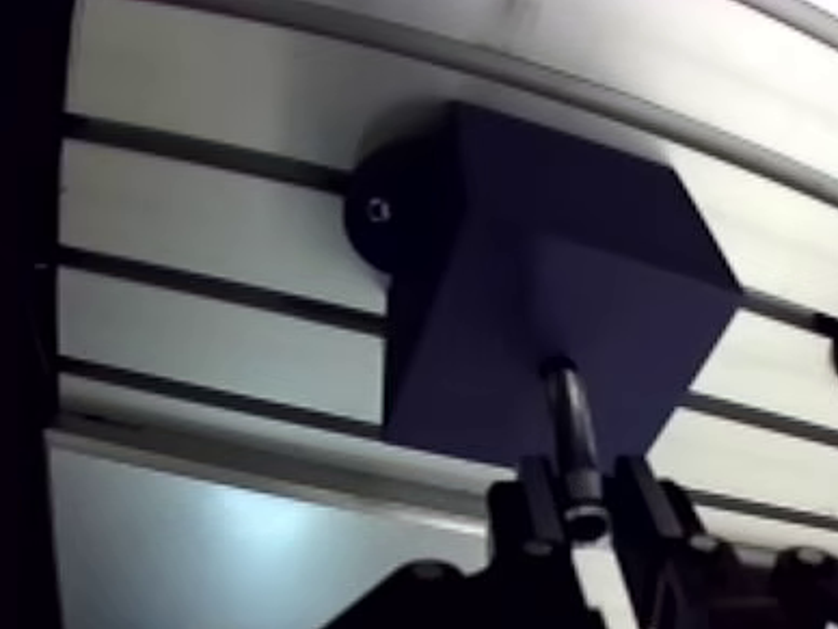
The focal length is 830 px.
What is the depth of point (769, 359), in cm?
30.0
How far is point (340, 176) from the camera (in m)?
0.253
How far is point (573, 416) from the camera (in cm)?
19.0
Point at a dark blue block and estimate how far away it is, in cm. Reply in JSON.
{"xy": [545, 297], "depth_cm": 19.7}
